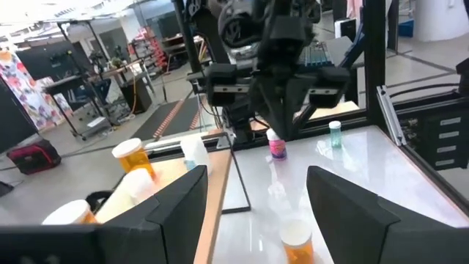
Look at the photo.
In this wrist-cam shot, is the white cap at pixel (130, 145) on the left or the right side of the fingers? left
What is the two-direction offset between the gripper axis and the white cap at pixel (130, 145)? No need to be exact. left by 18 centimeters, down by 9 centimeters
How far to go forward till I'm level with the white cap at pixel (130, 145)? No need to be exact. 25 centimeters
